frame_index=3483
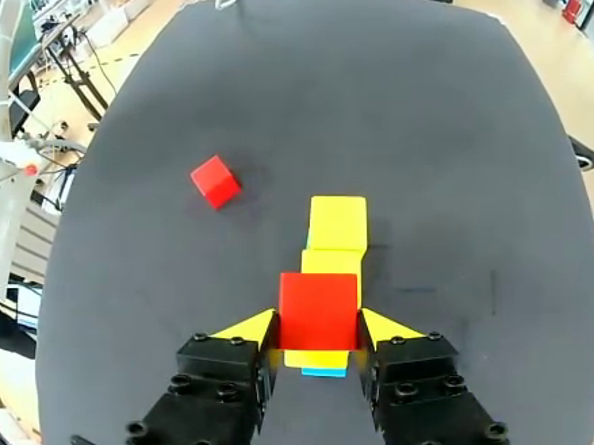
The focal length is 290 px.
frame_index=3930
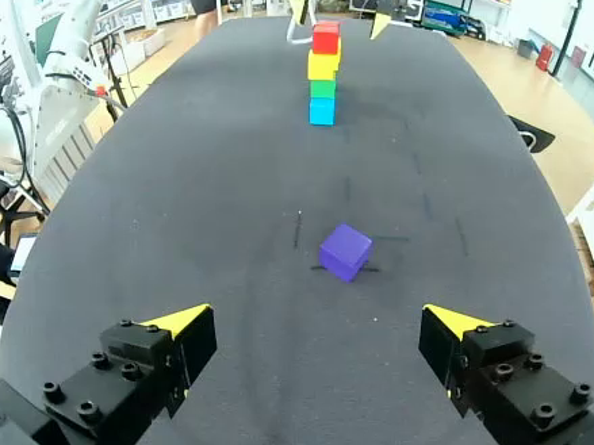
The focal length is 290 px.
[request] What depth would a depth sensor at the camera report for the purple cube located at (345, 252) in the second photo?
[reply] 210 millimeters.
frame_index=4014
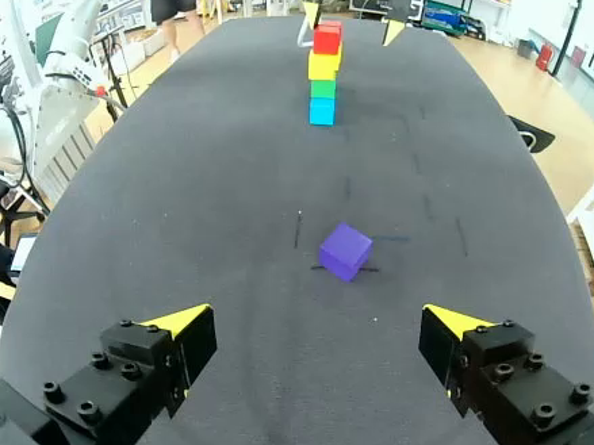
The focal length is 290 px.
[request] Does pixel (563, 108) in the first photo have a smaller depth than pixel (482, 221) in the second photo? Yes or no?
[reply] No.
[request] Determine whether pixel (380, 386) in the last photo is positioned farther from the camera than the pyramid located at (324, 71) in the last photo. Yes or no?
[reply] No.
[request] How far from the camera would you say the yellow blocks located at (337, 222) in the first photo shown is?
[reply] 166 millimeters.
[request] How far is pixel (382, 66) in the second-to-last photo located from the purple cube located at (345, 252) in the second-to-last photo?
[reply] 422 millimeters.
